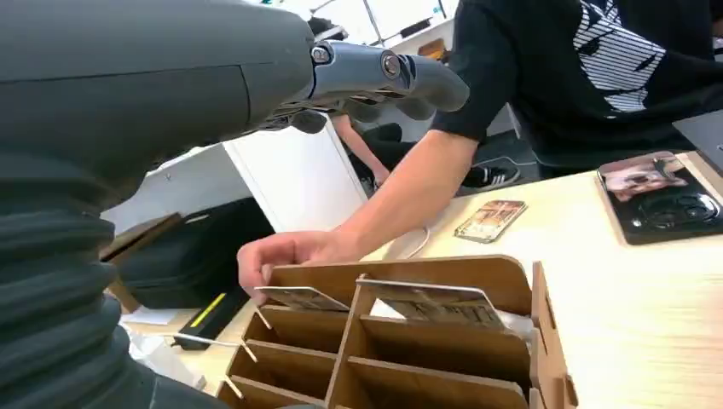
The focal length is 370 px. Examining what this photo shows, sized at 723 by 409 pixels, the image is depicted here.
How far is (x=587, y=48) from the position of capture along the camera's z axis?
0.556m

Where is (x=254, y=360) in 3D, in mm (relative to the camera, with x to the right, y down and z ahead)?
(-78, 113, 272)

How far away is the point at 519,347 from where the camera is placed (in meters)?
0.170

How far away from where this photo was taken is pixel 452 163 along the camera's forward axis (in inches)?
19.83

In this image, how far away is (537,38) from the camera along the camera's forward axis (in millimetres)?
556

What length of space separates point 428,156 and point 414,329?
334 millimetres

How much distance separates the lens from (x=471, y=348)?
185 mm

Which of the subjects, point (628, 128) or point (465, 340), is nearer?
point (465, 340)

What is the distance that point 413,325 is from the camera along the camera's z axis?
0.196m

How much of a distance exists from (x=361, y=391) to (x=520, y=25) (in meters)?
0.558

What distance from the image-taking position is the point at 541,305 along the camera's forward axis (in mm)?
174

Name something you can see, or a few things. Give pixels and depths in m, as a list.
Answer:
- box [511,290]: 0.196 m

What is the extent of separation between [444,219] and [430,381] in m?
0.374

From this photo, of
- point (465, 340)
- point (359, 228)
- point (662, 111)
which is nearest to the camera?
point (465, 340)

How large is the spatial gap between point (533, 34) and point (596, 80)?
0.130 meters

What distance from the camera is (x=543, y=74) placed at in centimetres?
58.8

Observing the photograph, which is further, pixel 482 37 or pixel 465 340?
pixel 482 37

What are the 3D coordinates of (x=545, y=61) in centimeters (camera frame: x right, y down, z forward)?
(28.8, -22.6, 57.4)
